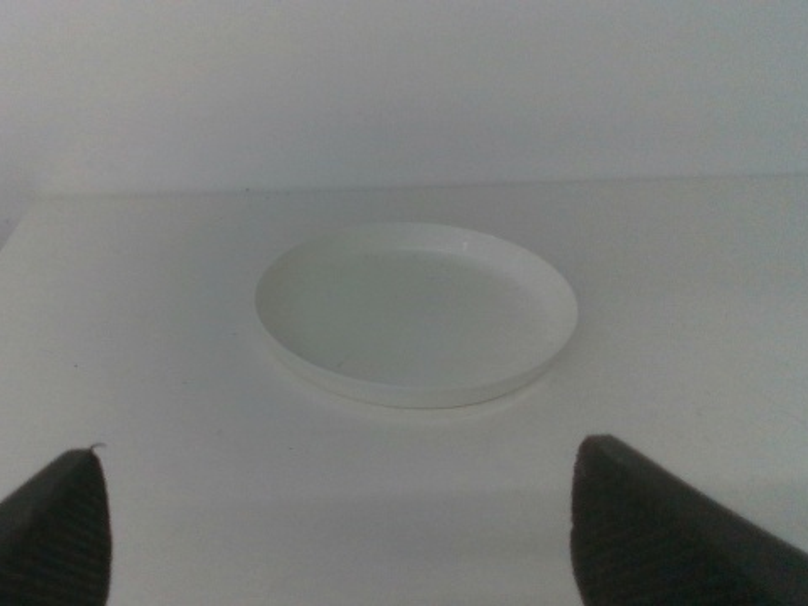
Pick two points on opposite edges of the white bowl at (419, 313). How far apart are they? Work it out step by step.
Real size ≈ 17.9 cm
Opposite edges: (258, 315), (576, 315)
Size in pixels = 576 - 258 = 318 px
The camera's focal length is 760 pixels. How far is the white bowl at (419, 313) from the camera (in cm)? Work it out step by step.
Depth = focal length * real size / size in pixels = 760 * 17.9 / 318 = 42.8 cm
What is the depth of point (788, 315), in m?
0.450
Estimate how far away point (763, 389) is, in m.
0.392
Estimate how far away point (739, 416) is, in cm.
37.5
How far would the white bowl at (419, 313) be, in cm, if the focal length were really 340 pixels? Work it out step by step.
Depth = focal length * real size / size in pixels = 340 * 17.9 / 318 = 19.1 cm
